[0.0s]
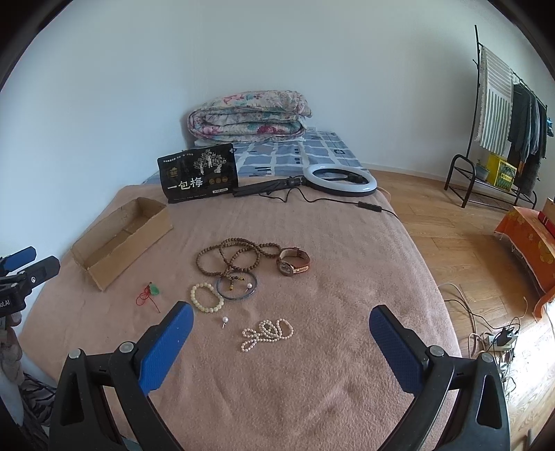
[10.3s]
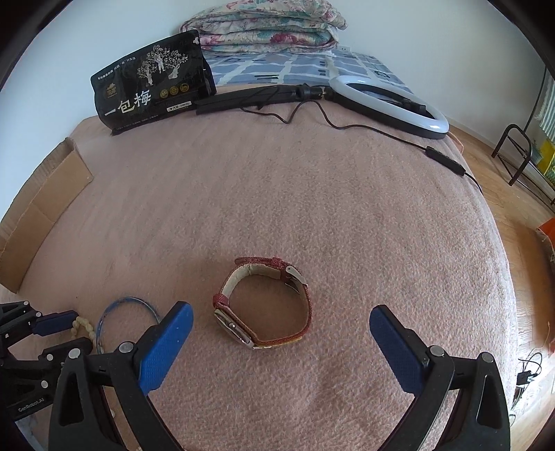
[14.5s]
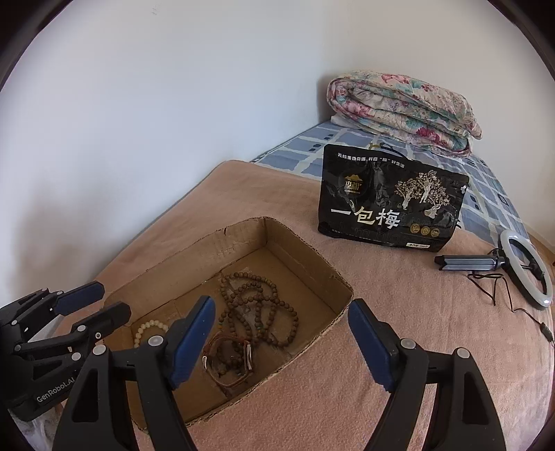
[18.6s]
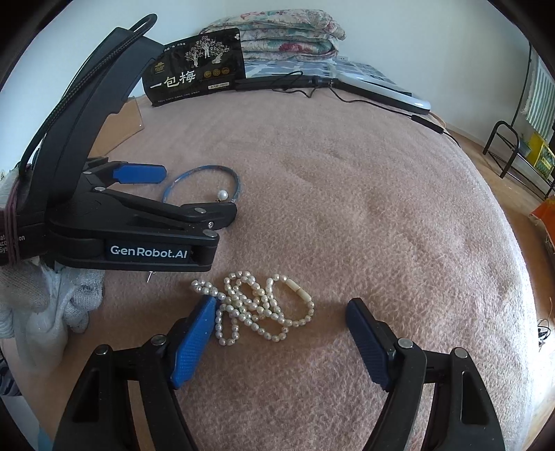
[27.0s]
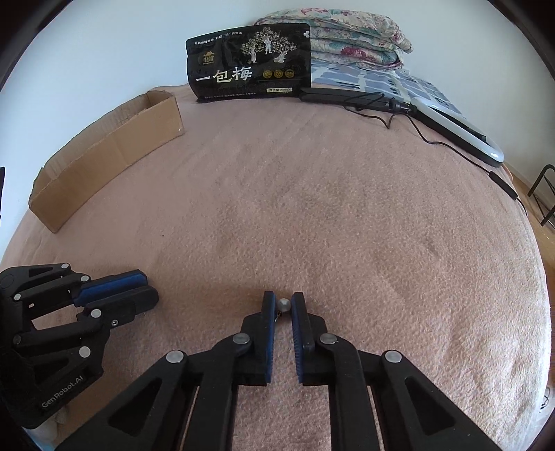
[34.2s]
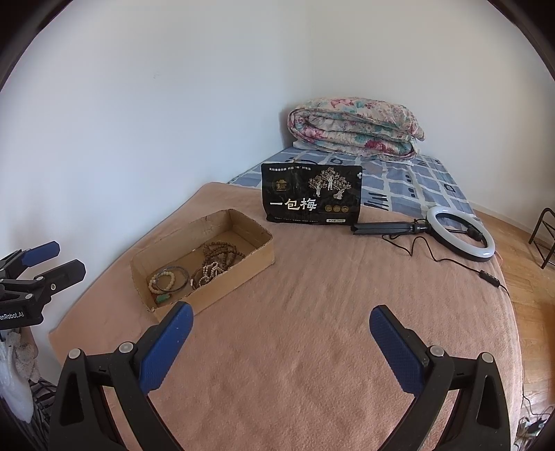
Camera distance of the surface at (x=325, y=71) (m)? 1.16
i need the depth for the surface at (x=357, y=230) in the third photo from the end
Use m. 0.15
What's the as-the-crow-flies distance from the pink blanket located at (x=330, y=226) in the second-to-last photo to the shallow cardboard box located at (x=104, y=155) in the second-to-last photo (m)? 0.27
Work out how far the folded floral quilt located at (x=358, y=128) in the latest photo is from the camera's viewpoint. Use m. 0.96
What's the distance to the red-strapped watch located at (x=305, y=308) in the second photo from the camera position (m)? 0.13
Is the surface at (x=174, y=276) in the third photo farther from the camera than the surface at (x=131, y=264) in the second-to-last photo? Yes.
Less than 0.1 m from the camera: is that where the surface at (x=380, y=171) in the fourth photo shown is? No.
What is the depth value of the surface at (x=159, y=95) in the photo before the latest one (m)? 0.26
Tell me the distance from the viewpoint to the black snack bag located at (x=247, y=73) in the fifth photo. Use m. 0.30
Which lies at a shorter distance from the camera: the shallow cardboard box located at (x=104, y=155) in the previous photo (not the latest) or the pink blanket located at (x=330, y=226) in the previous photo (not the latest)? pink blanket
